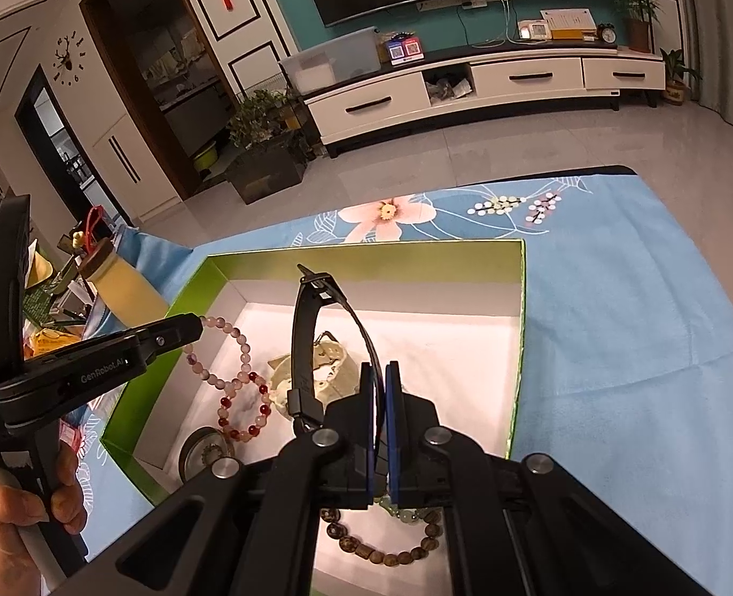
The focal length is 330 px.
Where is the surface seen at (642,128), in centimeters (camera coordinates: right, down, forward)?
(137.4, -84.0, 103.4)

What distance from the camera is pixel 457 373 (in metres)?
0.208

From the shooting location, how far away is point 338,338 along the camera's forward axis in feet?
0.864

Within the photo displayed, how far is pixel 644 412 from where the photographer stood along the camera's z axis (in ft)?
0.453

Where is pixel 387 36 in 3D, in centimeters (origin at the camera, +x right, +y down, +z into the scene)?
(9.0, -136.6, 131.8)

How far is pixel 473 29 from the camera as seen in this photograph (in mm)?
1278

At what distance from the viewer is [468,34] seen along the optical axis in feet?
4.283

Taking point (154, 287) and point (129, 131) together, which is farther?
point (129, 131)

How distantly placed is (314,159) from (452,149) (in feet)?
2.749

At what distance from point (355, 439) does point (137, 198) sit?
321.9 cm

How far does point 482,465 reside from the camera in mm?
66

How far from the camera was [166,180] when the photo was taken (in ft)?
7.275

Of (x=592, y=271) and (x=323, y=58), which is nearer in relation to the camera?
(x=592, y=271)

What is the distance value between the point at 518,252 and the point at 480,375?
0.083 m

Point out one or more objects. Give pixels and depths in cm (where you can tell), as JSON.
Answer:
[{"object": "pale purple bead bracelet", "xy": [237, 346]}, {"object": "cream-green watch", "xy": [328, 368]}, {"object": "green box", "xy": [517, 314]}, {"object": "black watch", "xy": [304, 335], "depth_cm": 13.8}, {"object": "red bead bracelet", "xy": [248, 416]}, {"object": "yellow bottle", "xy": [119, 287], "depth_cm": 33.7}]

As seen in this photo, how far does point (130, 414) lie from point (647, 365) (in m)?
0.390

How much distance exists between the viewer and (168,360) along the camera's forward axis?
25.2 centimetres

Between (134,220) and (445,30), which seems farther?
(134,220)
